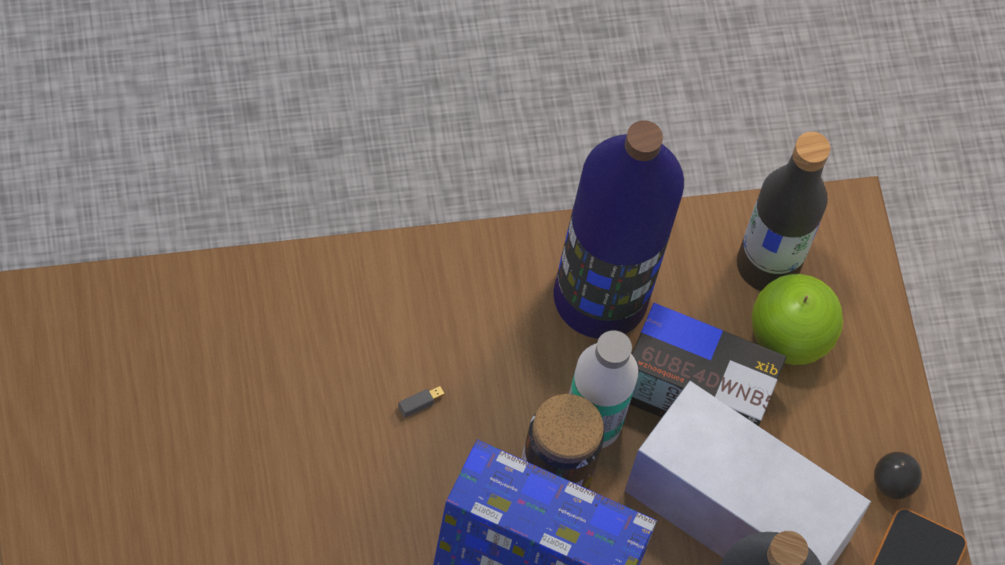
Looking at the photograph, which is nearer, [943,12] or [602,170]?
[602,170]

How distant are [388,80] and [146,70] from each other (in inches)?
11.07

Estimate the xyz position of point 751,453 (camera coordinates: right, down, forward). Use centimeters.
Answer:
(21.6, 14.8, 267.5)

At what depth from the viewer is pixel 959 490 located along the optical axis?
3.451 metres

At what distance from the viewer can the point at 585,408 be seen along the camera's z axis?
8.704 ft

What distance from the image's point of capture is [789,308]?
9.070 ft

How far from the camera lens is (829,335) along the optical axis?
109.17 inches

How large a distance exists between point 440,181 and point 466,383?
802mm

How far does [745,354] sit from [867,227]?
0.228 metres

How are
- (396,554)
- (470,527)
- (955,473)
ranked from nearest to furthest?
(470,527)
(396,554)
(955,473)

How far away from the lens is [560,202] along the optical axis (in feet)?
11.687

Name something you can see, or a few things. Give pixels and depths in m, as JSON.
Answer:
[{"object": "plug", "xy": [419, 401], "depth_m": 2.760}, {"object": "bottle", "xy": [618, 231], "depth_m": 2.622}]

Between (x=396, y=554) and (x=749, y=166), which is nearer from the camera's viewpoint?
(x=396, y=554)

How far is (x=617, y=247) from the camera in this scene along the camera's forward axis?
2.648 meters

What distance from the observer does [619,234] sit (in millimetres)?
2625

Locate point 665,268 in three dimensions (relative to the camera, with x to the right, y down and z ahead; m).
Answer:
(0.150, -0.013, 2.854)

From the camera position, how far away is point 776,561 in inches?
94.73

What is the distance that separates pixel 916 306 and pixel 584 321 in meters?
0.853
